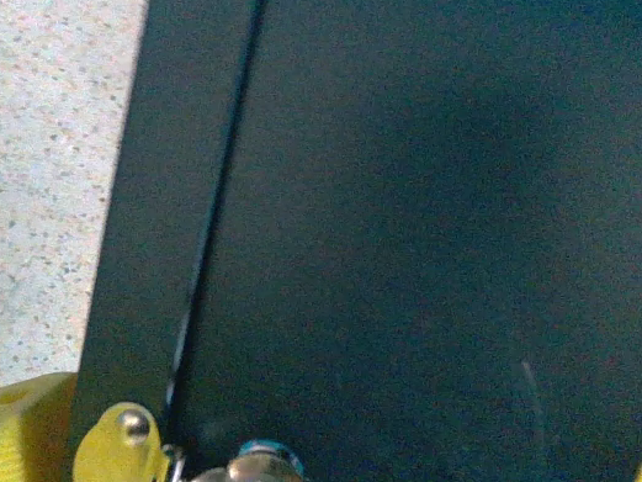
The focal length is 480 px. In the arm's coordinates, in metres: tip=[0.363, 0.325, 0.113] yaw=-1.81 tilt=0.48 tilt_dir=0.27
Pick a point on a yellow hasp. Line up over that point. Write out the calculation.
Yellow hasp: pixel (117, 445)
Where the gripper would land: (323, 397)
Gap right in the image ≈ -0.021 m
Gap up in the image ≈ 0.004 m
Image right, in the arm's axes = (cos(yaw), sin(yaw)) = (cos(-1.81), sin(-1.81)) = (-0.237, -0.972)
Image up, in the arm's axes = (-sin(yaw), cos(yaw)) = (0.972, -0.237)
Move = gap right * image right + gap up * image up = -0.021 * (-0.237, -0.972) + 0.004 * (0.972, -0.237) = (0.009, 0.019) m
Goal = tip + move = (0.363, 0.325) + (0.009, 0.019) = (0.372, 0.344) m
Distance to move = sqrt(0.009^2 + 0.019^2) = 0.021 m
Lined up to begin with (within 0.02 m)? 0.021 >= 0.02, so no
